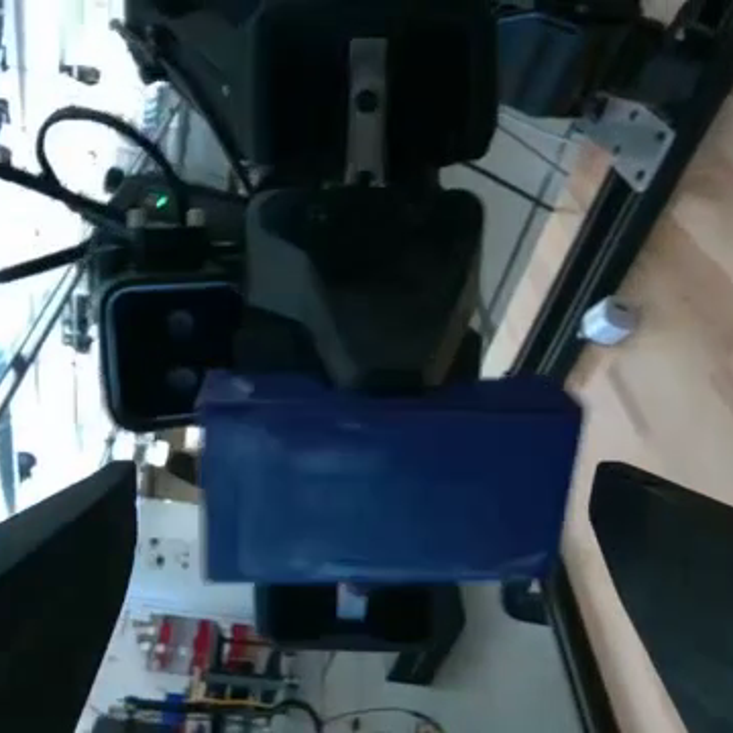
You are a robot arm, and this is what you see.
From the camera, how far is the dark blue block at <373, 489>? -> 109 mm
